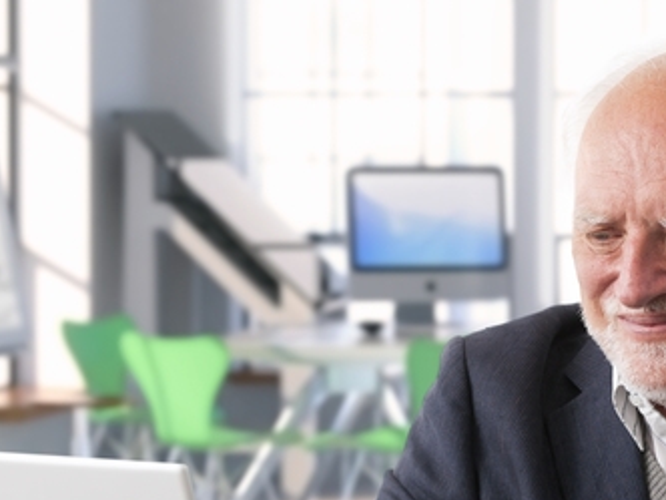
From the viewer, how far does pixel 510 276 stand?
815 centimetres

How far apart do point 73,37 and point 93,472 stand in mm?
8217

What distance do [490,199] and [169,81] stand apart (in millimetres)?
2459

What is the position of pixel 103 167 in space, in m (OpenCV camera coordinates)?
(-1.04, -0.37, 9.60)

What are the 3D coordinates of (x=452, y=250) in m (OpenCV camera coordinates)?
(0.47, 0.00, 8.24)

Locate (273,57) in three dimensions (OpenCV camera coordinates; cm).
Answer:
(-29, -94, 1029)

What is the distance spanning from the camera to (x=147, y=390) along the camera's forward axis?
735 centimetres

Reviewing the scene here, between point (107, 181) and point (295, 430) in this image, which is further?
point (107, 181)

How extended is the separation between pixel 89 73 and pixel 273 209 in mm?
1058

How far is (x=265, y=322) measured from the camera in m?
9.55

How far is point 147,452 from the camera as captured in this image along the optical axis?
799 cm

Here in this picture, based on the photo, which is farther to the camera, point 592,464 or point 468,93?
point 468,93

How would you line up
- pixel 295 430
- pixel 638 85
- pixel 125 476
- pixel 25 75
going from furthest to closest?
pixel 25 75, pixel 295 430, pixel 638 85, pixel 125 476

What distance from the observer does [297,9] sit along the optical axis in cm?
1030

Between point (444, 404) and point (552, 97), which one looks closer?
point (444, 404)

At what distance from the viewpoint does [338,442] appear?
7.42 meters

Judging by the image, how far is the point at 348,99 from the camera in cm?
1030

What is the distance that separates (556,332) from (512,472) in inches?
7.1

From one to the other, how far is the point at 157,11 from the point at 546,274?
227 centimetres

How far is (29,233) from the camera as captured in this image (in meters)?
9.35

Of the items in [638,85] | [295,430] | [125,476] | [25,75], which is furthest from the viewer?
[25,75]

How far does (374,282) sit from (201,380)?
119 centimetres

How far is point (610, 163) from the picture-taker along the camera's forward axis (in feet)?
6.19
